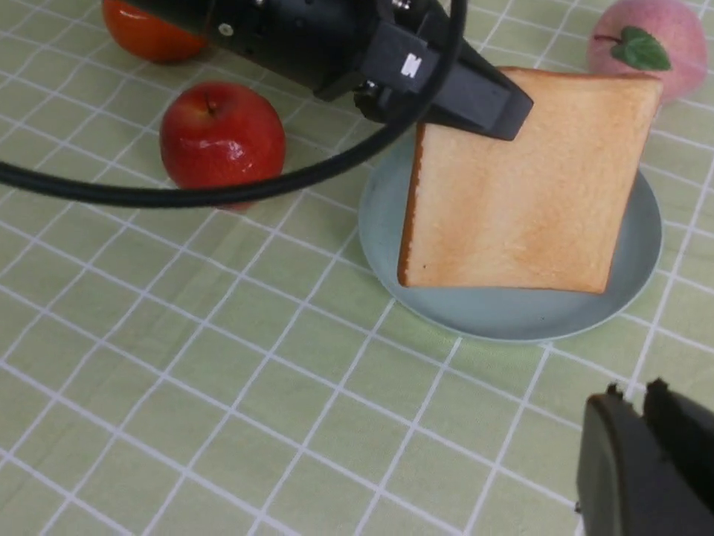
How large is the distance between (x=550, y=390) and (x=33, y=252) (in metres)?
0.349

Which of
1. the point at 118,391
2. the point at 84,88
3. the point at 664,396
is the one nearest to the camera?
the point at 664,396

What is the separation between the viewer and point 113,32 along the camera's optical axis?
544 mm

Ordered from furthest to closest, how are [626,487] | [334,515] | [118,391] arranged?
[118,391] → [334,515] → [626,487]

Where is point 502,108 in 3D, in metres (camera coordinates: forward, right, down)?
(0.308, 0.066, -0.073)

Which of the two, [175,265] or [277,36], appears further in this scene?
[175,265]

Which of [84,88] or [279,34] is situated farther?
[84,88]

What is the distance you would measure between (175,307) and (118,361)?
0.047 meters

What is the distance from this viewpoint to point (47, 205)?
490 millimetres

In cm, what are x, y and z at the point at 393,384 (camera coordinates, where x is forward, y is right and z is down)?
(38.3, 2.1, 6.7)

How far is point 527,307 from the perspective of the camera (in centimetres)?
40.1

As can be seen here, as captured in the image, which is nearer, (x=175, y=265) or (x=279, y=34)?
(x=279, y=34)

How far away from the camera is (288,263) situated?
1.442 ft

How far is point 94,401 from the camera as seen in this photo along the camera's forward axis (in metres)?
0.395

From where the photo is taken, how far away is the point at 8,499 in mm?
367

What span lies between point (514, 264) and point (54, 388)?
0.276m

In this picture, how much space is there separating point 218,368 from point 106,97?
0.912ft

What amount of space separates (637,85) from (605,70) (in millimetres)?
157

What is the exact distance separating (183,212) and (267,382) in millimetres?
151

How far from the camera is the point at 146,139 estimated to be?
20.51 inches

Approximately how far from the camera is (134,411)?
0.389 meters

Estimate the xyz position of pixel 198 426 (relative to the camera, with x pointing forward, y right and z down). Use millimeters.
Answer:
(380, -89, 89)

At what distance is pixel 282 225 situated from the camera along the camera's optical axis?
45.9 cm
